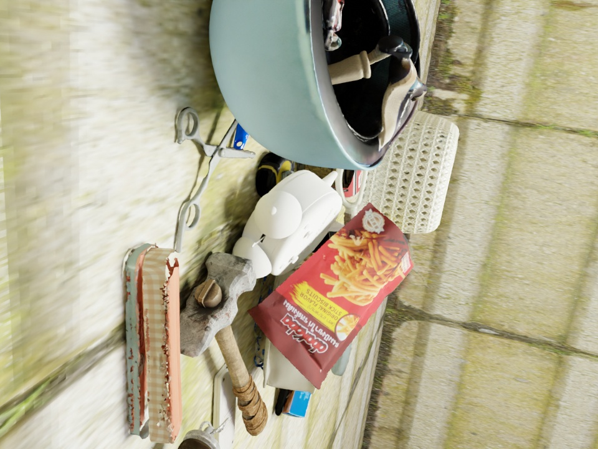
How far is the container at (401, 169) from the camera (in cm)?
83.0
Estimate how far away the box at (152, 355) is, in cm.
48.3
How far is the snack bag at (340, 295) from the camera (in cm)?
71.3
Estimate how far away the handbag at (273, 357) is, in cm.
82.7
